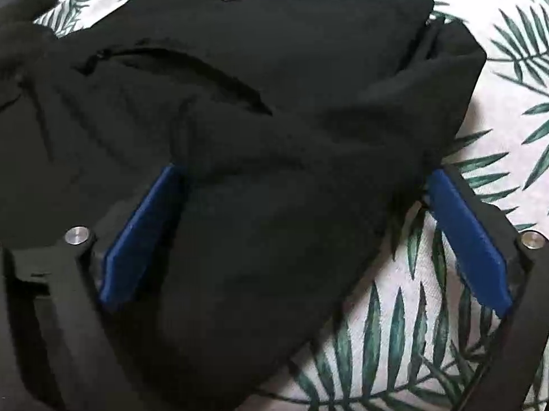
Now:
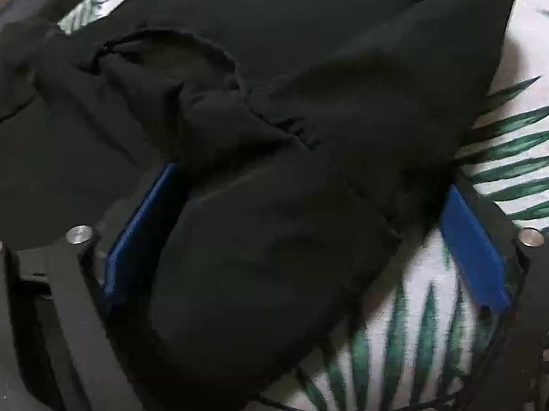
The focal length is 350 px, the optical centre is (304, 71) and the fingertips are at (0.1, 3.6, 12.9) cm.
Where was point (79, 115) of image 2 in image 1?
[70, 115]
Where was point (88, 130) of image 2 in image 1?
[79, 129]
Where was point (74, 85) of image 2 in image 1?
[66, 87]
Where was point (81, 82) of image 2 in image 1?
[73, 85]
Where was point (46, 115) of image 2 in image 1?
[33, 113]
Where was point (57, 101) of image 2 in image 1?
[47, 101]
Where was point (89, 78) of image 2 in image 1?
[82, 81]
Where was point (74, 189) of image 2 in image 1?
[63, 187]
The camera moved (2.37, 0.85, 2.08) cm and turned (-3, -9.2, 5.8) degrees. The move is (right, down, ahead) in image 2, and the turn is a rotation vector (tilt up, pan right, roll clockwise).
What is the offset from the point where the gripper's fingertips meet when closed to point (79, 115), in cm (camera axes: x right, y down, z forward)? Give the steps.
In image 1: (70, 115)
Lens distortion: large, but it has little effect on this depth
With the camera's turn undone = (70, 115) rotated by (3, 9.2, -5.8) degrees = (149, 112)
Shift in x = 149 − 79 = 70 px
Pixels from centre = 149 − 304 = -155 px
Depth = (focal length × move right − pixels from centre × move ahead) / shift = (350 × 2.37 − (-155) × 2.08) / 70 = (829.5 − (-322.4)) / 70 = 1151.9 / 70 = 16.5 cm
Right of the camera ≈ -12.6 cm
Down from the camera ≈ 2.5 cm
From the fingertips = (right, down, depth) − fingertips = (-12.6, 2.5, 16.5) − (0.1, 3.6, 12.9) = (-12.7, -1.1, 3.6) cm
Between the fingers? no
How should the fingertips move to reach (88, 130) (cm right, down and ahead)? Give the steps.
In image 1: (79, 129)
Lens distortion: large, but it has little effect on this depth
With the camera's turn undone = (79, 129) rotated by (3, 9.2, -5.8) degrees = (158, 124)
Shift in x = 158 − 88 = 70 px
Pixels from centre = 158 − 304 = -146 px
Depth = (focal length × move right − pixels from centre × move ahead) / shift = (350 × 2.37 − (-146) × 2.08) / 70 = (829.5 − (-303.68)) / 70 = 1133.18 / 70 = 16.2 cm
Right of the camera ≈ -11.8 cm
Down from the camera ≈ 3.2 cm
From the fingertips = (right, down, depth) − fingertips = (-11.8, 3.2, 16.2) − (0.1, 3.6, 12.9) = (-11.9, -0.4, 3.3) cm
Between the fingers? no
